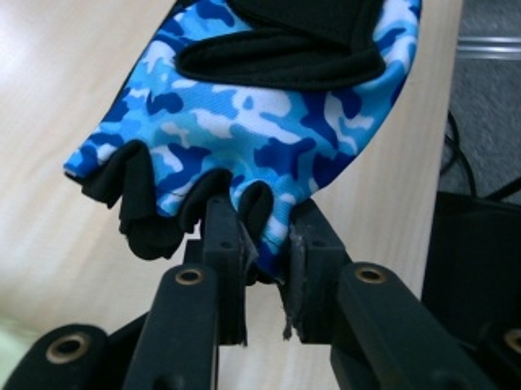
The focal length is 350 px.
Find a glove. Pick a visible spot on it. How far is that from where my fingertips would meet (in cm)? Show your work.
Where the fingertips would meet: at (259, 218), depth ~ 11.4 cm
Glove: at (254, 101), depth ~ 8.6 cm
Forward = object depth - fingertip depth = 8.6 - 11.4 = -2.8 cm
Right of the fingertips ~ -0.3 cm
Down from the fingertips ~ -3.0 cm
Straight-line distance = sqrt(forward**2 + right**2 + down**2) = sqrt((-2.8)**2 + (-0.3)**2 + (-3.0)**2) = 4.1 cm
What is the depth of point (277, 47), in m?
0.089
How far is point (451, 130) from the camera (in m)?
0.950
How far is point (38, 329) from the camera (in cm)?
19.1
